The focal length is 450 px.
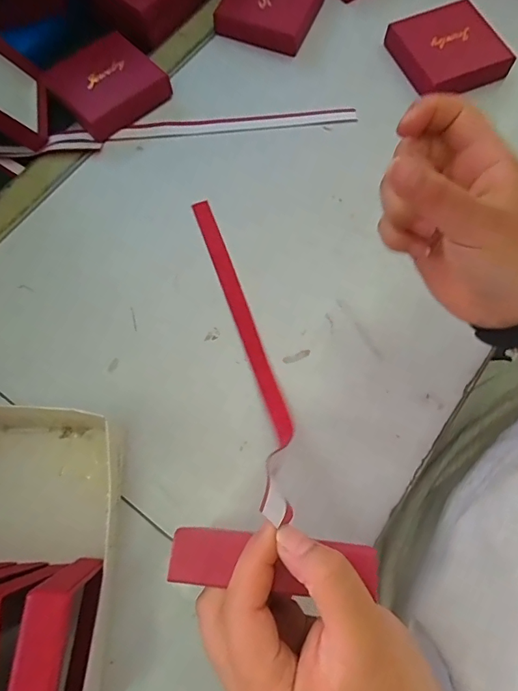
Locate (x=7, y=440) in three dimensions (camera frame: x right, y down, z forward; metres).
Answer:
(-0.190, 0.071, 0.341)

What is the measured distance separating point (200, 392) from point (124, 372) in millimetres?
64

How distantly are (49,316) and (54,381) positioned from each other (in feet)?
0.196

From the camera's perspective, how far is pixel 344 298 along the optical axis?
1.223 feet

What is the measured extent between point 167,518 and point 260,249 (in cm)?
22.7

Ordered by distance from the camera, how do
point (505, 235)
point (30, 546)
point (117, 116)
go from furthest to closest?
point (117, 116) → point (30, 546) → point (505, 235)

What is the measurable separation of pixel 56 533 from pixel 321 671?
0.221m

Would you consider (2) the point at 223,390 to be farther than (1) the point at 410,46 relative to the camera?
No

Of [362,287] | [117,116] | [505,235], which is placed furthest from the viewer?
[117,116]

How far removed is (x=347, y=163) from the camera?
0.426m

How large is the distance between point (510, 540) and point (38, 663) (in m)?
0.242

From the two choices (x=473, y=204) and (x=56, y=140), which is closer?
(x=473, y=204)

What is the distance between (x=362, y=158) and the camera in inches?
17.08

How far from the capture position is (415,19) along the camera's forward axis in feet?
1.457

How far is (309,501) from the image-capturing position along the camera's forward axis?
0.313 metres

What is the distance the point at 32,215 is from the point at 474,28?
458 mm

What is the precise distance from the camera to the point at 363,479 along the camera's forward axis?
0.323 metres

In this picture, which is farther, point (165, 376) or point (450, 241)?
point (165, 376)

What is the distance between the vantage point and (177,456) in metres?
0.337

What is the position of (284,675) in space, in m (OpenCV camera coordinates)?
(0.009, 0.121, 0.166)

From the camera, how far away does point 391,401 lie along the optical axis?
34.6 centimetres

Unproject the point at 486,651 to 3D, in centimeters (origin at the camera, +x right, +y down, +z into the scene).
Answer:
(10.9, 14.6, 21.6)

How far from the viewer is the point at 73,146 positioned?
43.0cm
